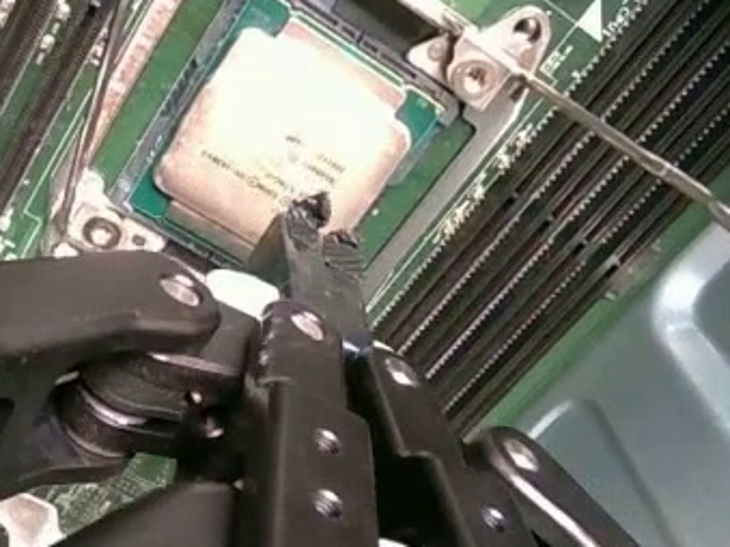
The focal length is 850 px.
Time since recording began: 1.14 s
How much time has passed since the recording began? 1.14 s
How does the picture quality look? Bright but somewhat soft, with glare on the metal
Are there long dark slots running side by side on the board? Yes, several long dark slots run parallel to each other on the board.
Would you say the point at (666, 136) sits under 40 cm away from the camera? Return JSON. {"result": true}
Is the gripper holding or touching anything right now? Its fingertips are over the edge of the square metal chip, but it's hard to tell whether they are touching it.
